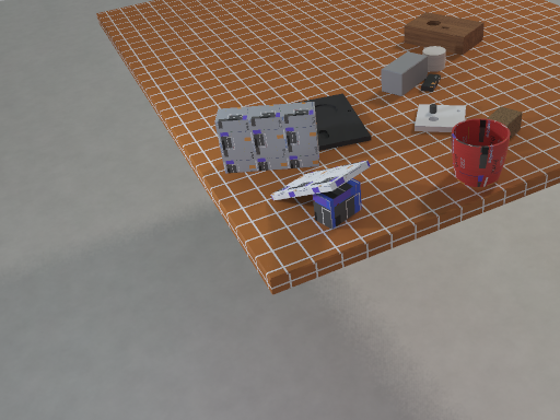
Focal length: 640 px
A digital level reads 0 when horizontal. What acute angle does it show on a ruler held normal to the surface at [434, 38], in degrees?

approximately 0°

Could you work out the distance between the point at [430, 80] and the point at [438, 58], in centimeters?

approximately 6.7 cm

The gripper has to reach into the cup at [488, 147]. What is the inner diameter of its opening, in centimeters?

approximately 7.9 cm

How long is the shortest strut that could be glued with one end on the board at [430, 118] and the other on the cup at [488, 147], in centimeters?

approximately 9.4 cm

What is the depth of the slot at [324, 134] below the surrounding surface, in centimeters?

approximately 0.5 cm

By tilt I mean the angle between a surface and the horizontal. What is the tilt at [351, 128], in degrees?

approximately 0°

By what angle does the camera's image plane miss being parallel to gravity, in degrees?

approximately 36°

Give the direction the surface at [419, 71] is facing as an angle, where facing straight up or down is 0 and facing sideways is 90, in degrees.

approximately 90°

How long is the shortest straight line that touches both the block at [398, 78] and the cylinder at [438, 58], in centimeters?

approximately 2.8 cm

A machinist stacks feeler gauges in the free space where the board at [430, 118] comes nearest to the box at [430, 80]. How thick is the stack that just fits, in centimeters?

approximately 7.1 cm

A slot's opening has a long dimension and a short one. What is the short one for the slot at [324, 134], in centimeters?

approximately 1.5 cm

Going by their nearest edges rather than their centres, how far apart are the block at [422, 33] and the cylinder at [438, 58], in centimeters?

approximately 5.6 cm

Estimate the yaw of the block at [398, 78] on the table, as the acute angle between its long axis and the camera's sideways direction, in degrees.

approximately 49°

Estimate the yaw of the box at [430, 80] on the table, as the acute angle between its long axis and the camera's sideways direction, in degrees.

approximately 64°

